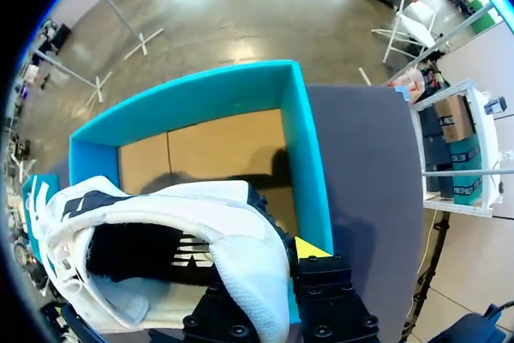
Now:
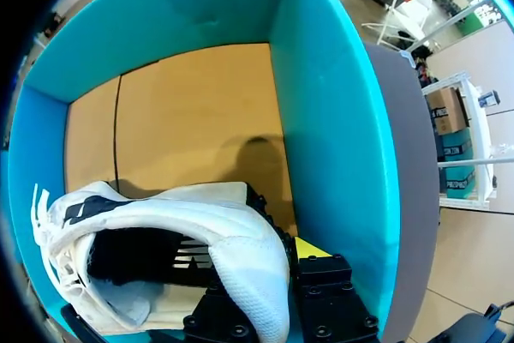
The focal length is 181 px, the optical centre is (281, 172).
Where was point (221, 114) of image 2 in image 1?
[250, 169]
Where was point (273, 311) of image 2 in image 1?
on the gripper
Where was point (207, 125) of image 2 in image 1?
[241, 176]
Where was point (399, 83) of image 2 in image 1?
[389, 122]
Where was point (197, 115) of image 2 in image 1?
[234, 169]
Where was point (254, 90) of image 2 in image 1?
[271, 150]
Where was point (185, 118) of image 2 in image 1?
[226, 171]
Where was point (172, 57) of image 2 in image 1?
[208, 120]
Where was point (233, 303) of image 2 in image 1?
on the gripper
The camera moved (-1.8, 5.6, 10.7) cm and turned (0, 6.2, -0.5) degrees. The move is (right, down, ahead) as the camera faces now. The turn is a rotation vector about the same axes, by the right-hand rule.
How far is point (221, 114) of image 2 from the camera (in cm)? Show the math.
In image 1: (250, 169)
Lens distortion: too large to triangulate
Estimated depth: about 17.8 cm
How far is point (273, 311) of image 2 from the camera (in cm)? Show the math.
In image 1: it moves with the camera, so can't triangulate
Estimated depth: about 5.7 cm
